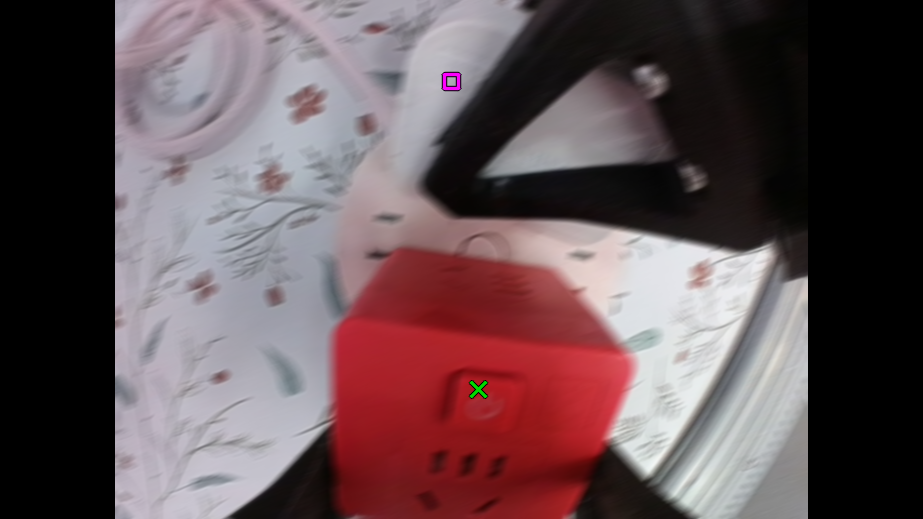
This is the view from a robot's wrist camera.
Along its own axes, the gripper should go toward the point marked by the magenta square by 0.00 m to the left and 0.09 m up.
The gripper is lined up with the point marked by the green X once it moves 0.00 m to the right and 0.04 m up.
